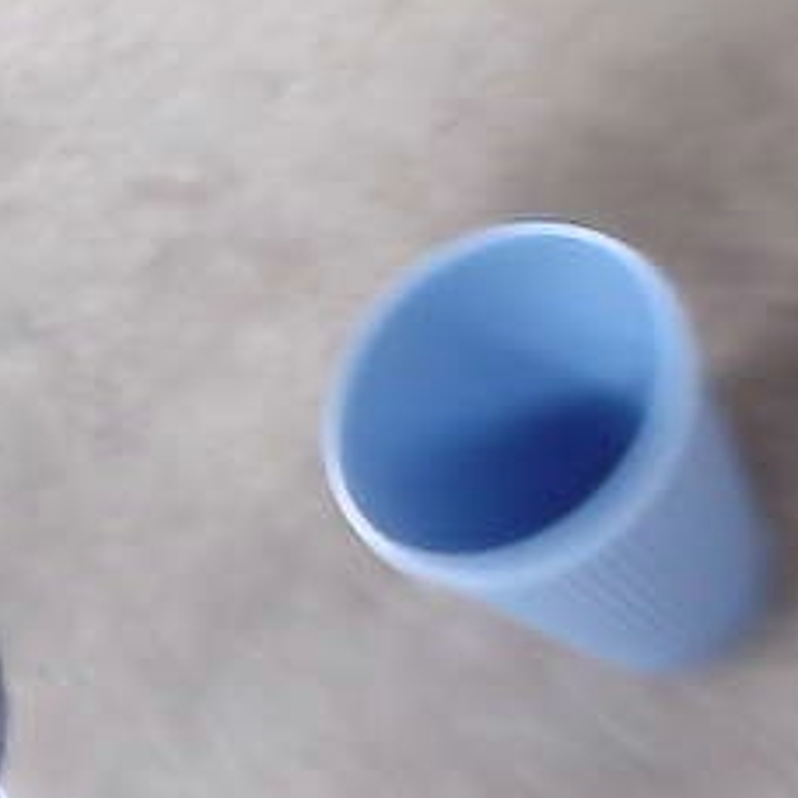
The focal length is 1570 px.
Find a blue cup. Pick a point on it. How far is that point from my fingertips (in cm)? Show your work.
Where the fingertips would meet: pixel (457, 676), depth ≈ 13.4 cm
Blue cup: pixel (526, 446), depth ≈ 39.7 cm
Forward = object depth - fingertip depth = 39.7 - 13.4 = 26.3 cm
Right of the fingertips ≈ 1.7 cm
Down from the fingertips ≈ -0.7 cm
Straight-line distance = sqrt(forward^2 + right^2 + down^2) = sqrt(26.3^2 + 1.7^2 + (-0.7)^2) = 26.4 cm
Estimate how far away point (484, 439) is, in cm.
38.7
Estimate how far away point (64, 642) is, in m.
0.486
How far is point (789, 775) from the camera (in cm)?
37.4
